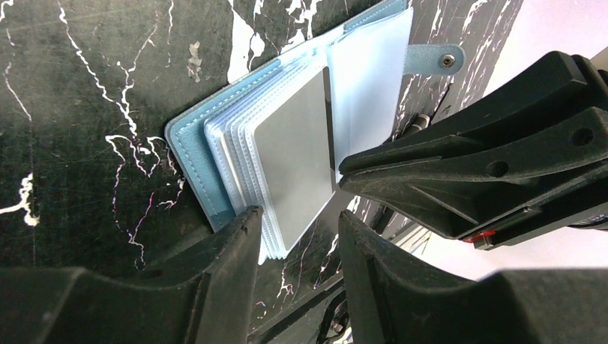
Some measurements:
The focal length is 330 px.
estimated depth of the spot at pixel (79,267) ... 4 inches
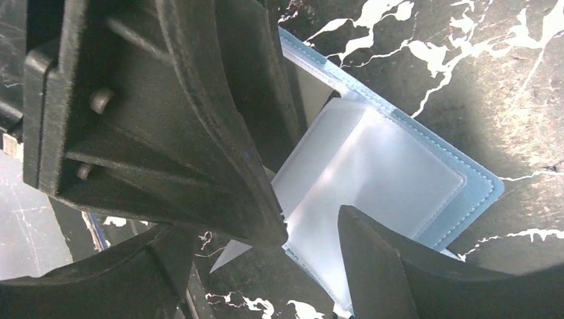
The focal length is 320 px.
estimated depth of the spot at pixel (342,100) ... 6 inches
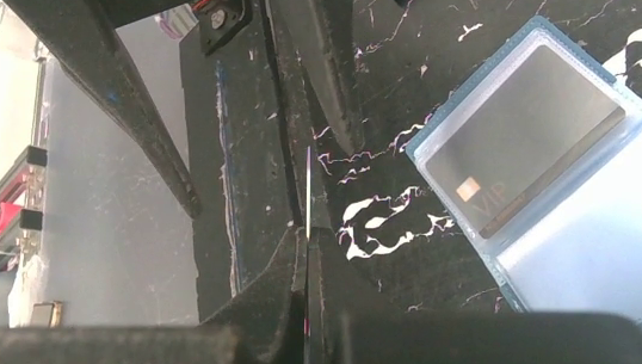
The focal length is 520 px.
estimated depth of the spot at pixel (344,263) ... 4 inches
